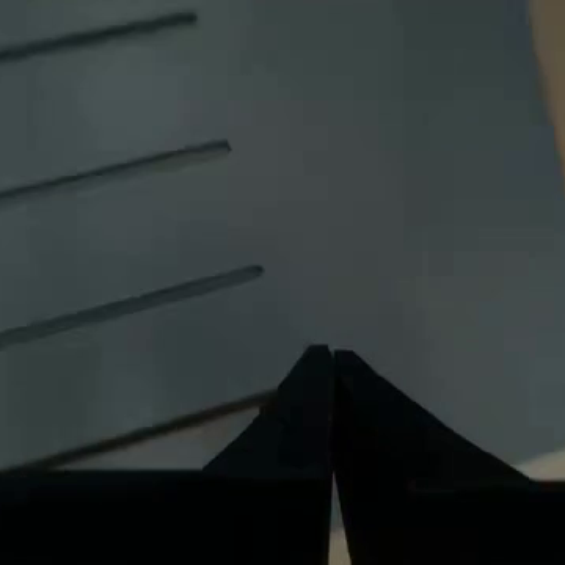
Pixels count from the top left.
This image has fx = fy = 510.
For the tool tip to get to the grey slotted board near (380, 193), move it 1 in right, 1 in up and 2 in forward.
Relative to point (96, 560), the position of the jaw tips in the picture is higher.
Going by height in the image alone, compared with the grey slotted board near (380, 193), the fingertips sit lower.
